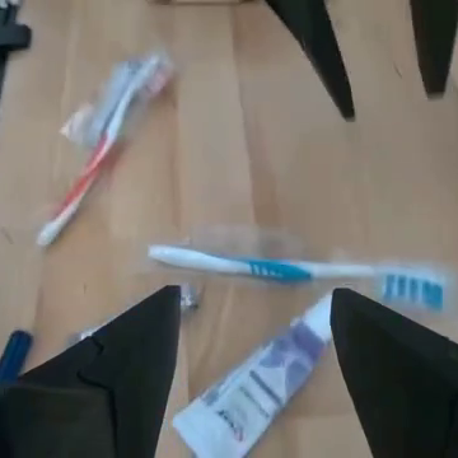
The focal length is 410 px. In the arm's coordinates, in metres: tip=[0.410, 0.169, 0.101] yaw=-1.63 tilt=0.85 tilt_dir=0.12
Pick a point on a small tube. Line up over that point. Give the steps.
Small tube: at (248, 389)
Spot straight below the gripper: (289, 362)
Gap right in the picture ≈ -0.019 m
Gap up in the picture ≈ -0.011 m
Picture right, in the arm's axes = (cos(yaw), sin(yaw)) = (cos(-1.63), sin(-1.63)) = (-0.059, -0.998)
Picture up, in the arm's axes = (-sin(yaw), cos(yaw)) = (0.998, -0.059)
Move = gap right · picture right + gap up · picture up = -0.019 · (-0.059, -0.998) + (-0.011) · (0.998, -0.059) = (-0.010, 0.020) m
Target = tip + move = (0.410, 0.169) + (-0.010, 0.020) = (0.400, 0.189) m
Distance to move = √((-0.010)² + 0.020²) = 0.022 m
Already lined up (within 0.02 m)? 0.022 ≥ 0.02, so no
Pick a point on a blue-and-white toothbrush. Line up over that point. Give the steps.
Blue-and-white toothbrush: at (299, 270)
Spot straight below the gripper: (289, 362)
Gap right in the picture ≈ 0.008 m
Gap up in the picture ≈ 0.048 m
Picture right, in the arm's axes = (cos(yaw), sin(yaw)) = (cos(-1.63), sin(-1.63)) = (-0.059, -0.998)
Picture up, in the arm's axes = (-sin(yaw), cos(yaw)) = (0.998, -0.059)
Move = gap right · picture right + gap up · picture up = 0.008 · (-0.059, -0.998) + 0.048 · (0.998, -0.059) = (0.047, -0.011) m
Target = tip + move = (0.410, 0.169) + (0.047, -0.011) = (0.457, 0.158) m
Distance to move = √(0.047² + (-0.011)²) = 0.048 m
Already lined up (within 0.02 m)? 0.048 ≥ 0.02, so no
